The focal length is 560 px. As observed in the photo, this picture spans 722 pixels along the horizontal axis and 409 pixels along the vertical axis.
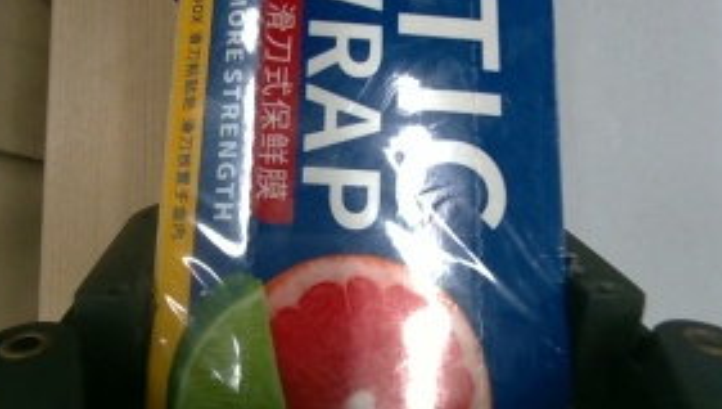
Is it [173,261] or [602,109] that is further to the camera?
[602,109]

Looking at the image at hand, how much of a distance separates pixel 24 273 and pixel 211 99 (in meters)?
0.14

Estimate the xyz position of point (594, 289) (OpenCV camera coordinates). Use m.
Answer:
(0.031, 0.012, 0.078)

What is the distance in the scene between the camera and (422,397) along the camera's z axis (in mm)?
72

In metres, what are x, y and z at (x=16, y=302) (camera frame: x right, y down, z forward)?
(-0.112, 0.032, 0.169)

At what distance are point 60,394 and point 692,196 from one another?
7.49 inches

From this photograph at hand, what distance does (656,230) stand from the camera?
0.18 meters

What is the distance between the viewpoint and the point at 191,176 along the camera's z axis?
0.244ft

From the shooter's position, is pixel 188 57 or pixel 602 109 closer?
pixel 188 57

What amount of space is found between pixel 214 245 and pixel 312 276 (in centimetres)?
1.4

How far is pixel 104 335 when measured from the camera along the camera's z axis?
0.07 meters

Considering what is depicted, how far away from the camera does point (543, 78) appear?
81mm

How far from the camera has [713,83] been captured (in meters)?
0.20

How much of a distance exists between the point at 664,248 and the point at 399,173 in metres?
0.14

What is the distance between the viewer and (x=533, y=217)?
0.08m

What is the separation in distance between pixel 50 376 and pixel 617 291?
7.3 centimetres

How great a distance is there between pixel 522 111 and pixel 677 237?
13.1cm

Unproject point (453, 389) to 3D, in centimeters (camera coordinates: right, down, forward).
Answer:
(1.2, 2.4, 7.3)

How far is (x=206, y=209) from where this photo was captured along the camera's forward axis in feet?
0.24

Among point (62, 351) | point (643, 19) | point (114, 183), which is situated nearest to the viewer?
point (62, 351)

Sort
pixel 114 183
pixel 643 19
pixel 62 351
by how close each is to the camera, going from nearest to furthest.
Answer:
pixel 62 351
pixel 114 183
pixel 643 19

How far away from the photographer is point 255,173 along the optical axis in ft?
0.25

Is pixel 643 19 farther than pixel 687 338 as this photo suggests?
Yes
